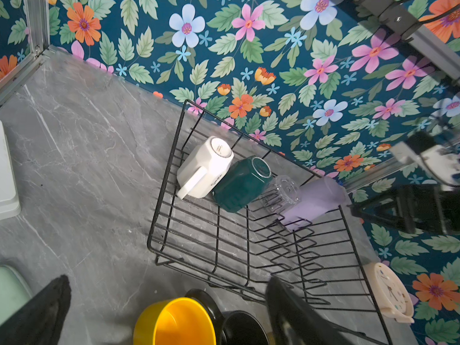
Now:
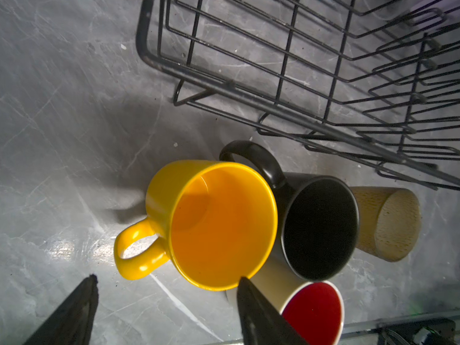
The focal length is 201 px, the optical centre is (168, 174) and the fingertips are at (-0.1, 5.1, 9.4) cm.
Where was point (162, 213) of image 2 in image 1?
[145, 341]
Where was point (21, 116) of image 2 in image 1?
[65, 268]
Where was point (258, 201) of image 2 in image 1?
[204, 328]
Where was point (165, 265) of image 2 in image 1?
out of view
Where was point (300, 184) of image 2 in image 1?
[227, 315]
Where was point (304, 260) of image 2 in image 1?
out of view
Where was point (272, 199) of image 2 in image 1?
[211, 323]
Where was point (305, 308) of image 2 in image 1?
out of view
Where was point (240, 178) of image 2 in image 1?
[194, 312]
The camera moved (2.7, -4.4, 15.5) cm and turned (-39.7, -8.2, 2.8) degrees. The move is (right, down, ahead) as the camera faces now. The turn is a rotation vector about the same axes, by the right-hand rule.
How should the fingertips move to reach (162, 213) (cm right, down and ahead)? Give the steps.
Match in image 1: (145, 341)
Lens distortion: small, but non-square pixels can throw off triangulation
Depth ≈ 13.4 cm
Right of the camera ≈ -0.4 cm
Down from the camera ≈ 2.4 cm
Offset = (right, down, depth) − fingertips = (-0.4, 2.4, 13.4) − (-0.1, 5.1, 9.4) = (-0.3, -2.7, 4.0) cm
Would the fingertips close on that exact spot? no
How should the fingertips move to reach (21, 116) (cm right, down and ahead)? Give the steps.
Match in image 1: (65, 268)
Lens distortion: small
Without the rotation = (65, 268) rotated by (39.7, 8.2, -2.8) degrees = (106, 124)
Disparity in x = 106 − 21 = 85 px
Pixels from centre = 106 − 168 = -62 px
Depth = (focal length × move right − pixels from centre × move ahead) ÷ disparity = (201 × 2.7 − (-62) × 15.5) ÷ 85 = (542.7 − (-961)) ÷ 85 = 1503.7 ÷ 85 = 17.7 cm
Right of the camera ≈ -12.9 cm
Down from the camera ≈ -4.8 cm
Offset = (right, down, depth) − fingertips = (-12.9, -4.8, 17.7) − (-0.1, 5.1, 9.4) = (-12.8, -9.9, 8.3) cm
Would the fingertips close on that exact spot? no
